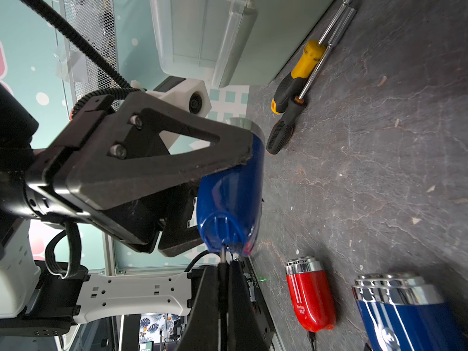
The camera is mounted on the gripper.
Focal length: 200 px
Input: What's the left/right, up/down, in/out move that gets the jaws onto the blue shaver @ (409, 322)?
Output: 117mm right, 46mm down, 8mm forward.
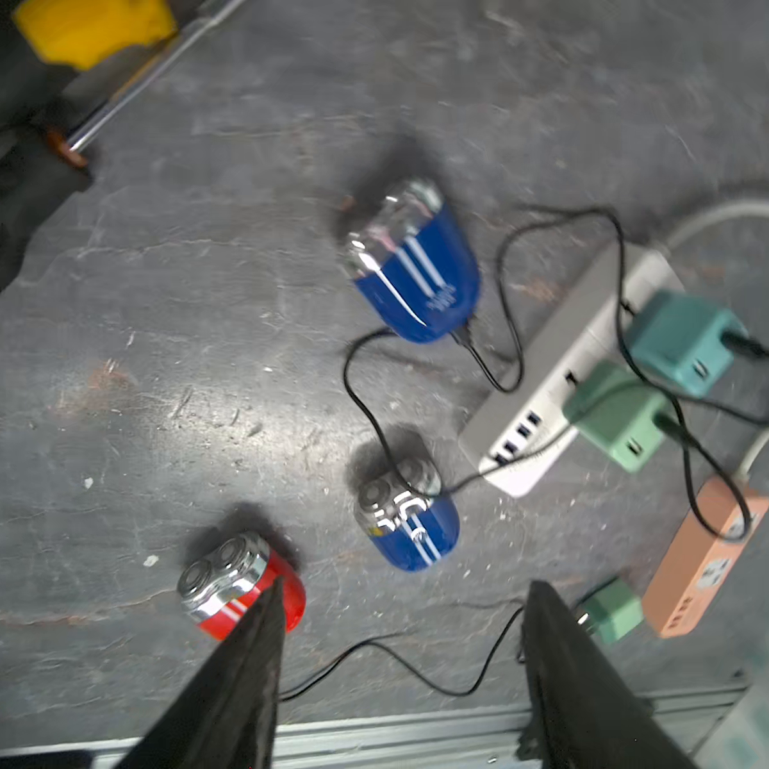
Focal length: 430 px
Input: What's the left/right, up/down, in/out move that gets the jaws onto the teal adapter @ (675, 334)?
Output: 143mm right, 4mm up, 147mm forward.
